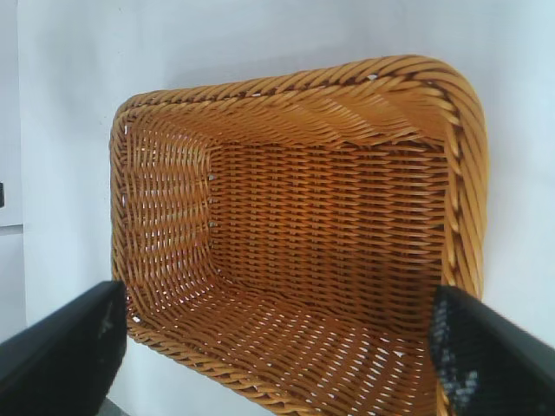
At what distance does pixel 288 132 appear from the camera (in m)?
0.306

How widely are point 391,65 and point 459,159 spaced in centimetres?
5.3

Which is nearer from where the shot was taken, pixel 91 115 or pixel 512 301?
pixel 512 301

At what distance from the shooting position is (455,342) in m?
0.108

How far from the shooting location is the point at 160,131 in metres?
0.354

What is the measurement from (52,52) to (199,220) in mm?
355

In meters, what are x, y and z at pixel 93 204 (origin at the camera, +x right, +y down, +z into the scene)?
(-0.231, 0.011, 0.540)

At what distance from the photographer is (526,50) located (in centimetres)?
24.2

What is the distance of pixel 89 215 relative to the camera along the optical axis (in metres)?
0.546

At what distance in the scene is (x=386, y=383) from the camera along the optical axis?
0.255 metres

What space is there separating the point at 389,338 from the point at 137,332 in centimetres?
18.8

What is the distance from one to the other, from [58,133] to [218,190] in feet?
1.033

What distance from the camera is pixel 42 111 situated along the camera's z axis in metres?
0.605

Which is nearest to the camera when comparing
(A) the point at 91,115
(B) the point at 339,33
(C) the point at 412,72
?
(C) the point at 412,72

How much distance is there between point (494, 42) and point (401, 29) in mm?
58

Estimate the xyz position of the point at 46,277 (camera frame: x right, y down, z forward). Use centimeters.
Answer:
(-33.5, 11.7, 63.0)

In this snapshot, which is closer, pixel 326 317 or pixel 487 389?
pixel 487 389

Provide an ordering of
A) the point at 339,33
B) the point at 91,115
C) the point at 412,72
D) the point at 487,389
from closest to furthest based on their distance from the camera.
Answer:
1. the point at 487,389
2. the point at 412,72
3. the point at 339,33
4. the point at 91,115

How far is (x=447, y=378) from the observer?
112mm

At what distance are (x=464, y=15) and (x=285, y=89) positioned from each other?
0.115 m

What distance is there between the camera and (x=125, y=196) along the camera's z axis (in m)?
0.353

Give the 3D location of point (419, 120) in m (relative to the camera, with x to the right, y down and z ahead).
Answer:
(0.072, -0.040, 0.238)

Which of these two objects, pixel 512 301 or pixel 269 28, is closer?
pixel 512 301
